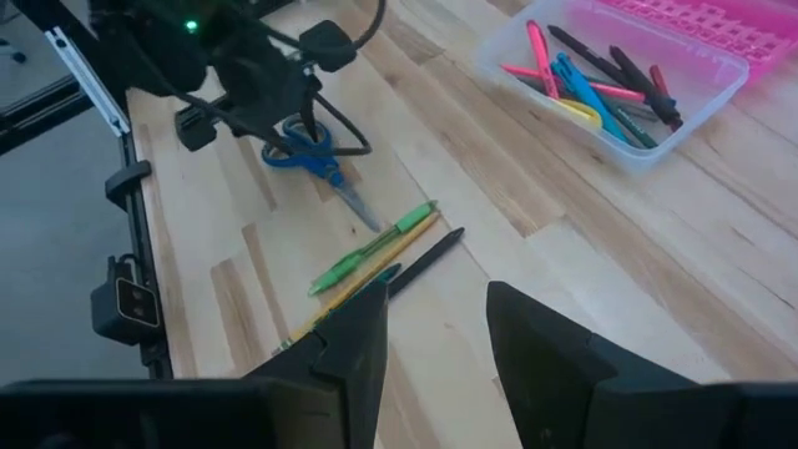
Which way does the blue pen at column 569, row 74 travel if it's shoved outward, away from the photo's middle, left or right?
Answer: right
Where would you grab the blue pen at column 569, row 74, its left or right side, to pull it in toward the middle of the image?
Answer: left
